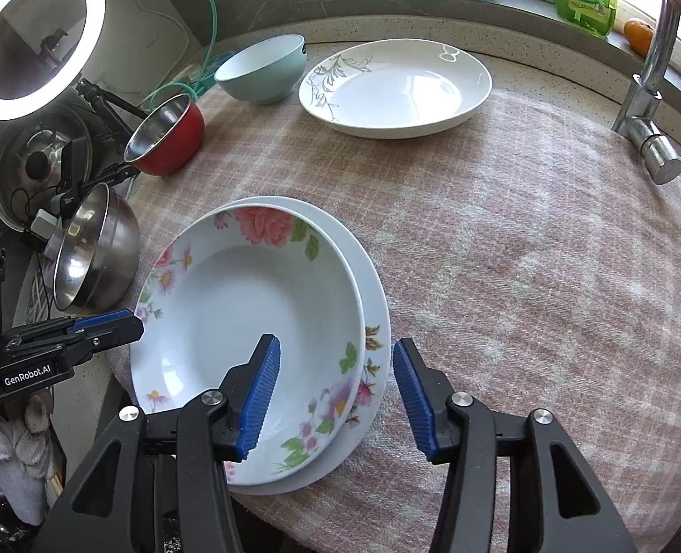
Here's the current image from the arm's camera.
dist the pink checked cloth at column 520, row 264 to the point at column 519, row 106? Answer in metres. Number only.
0.17
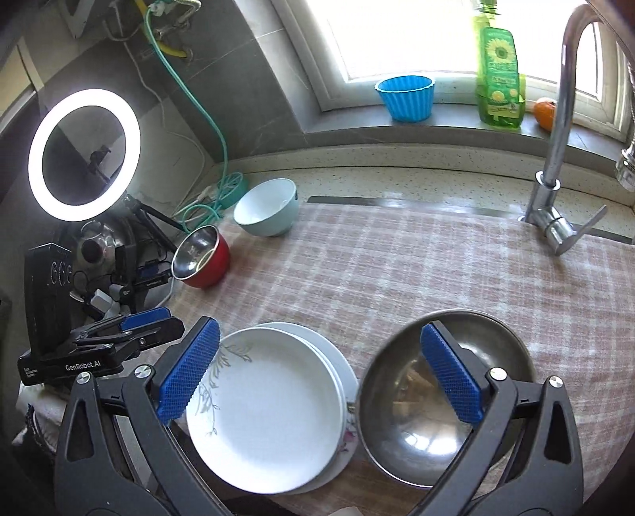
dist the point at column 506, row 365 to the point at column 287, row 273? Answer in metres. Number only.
0.29
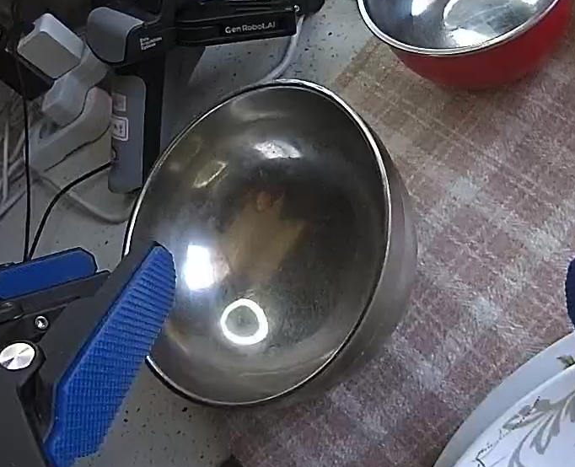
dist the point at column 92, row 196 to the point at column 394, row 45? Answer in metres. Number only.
0.33
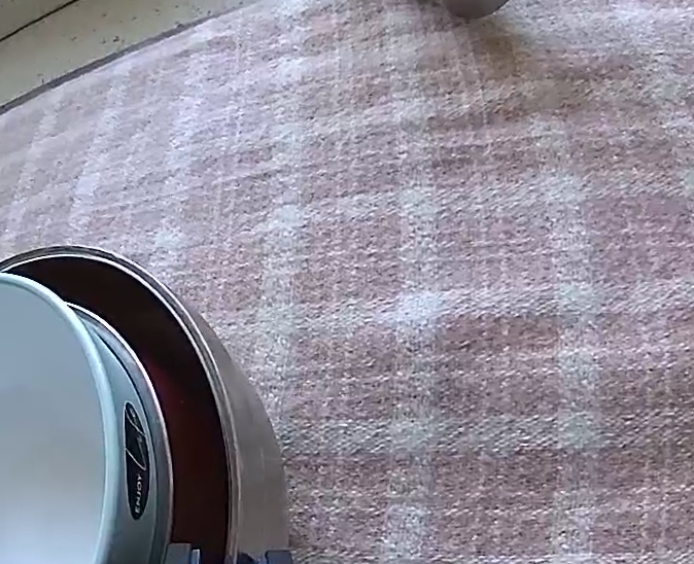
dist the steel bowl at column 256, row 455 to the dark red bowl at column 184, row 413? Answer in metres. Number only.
0.02
